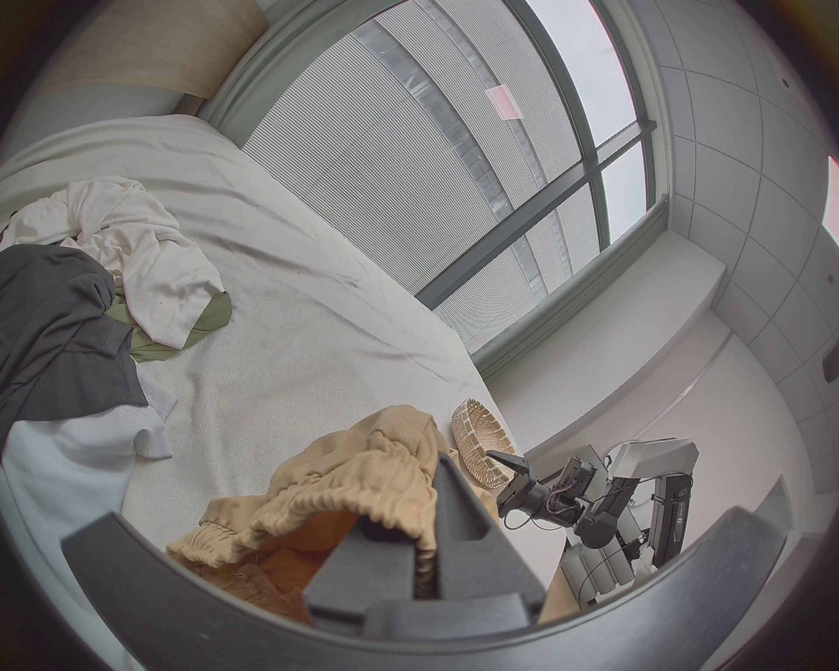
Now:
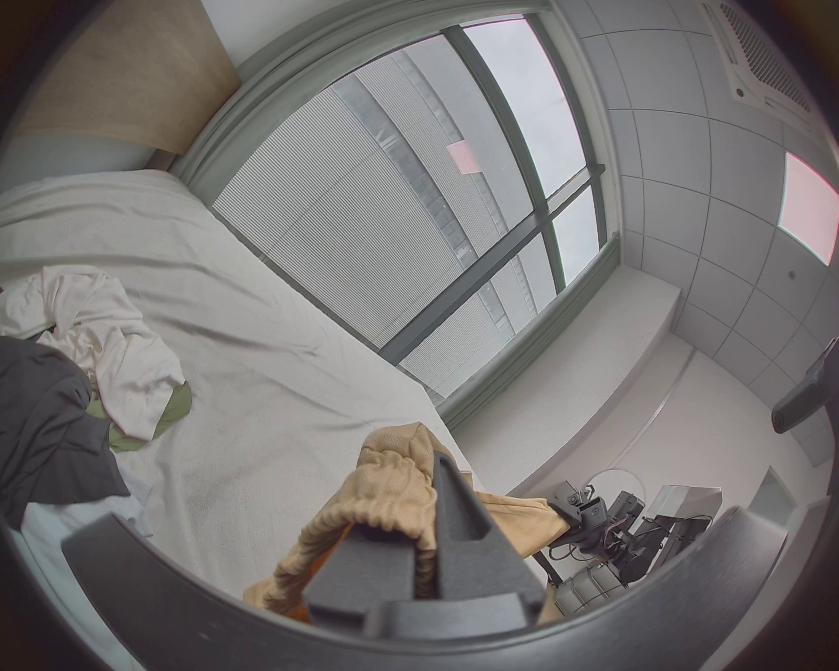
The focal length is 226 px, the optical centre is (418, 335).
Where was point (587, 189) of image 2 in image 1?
[638, 144]
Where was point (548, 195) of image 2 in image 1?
[598, 144]
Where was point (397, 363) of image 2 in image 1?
[432, 309]
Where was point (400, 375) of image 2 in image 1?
[437, 320]
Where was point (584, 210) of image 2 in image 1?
[633, 166]
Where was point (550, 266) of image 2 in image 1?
[595, 220]
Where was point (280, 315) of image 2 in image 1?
[320, 246]
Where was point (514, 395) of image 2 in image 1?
[548, 351]
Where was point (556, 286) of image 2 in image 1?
[600, 242]
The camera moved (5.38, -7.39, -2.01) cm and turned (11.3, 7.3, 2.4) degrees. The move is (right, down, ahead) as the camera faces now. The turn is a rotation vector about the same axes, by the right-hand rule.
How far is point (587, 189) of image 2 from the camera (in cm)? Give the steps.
In image 1: (638, 144)
Lens distortion: too large to triangulate
Depth by eye ≈ 152.1 cm
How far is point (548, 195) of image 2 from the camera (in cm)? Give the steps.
In image 1: (598, 144)
Lens distortion: too large to triangulate
Depth by eye ≈ 149.3 cm
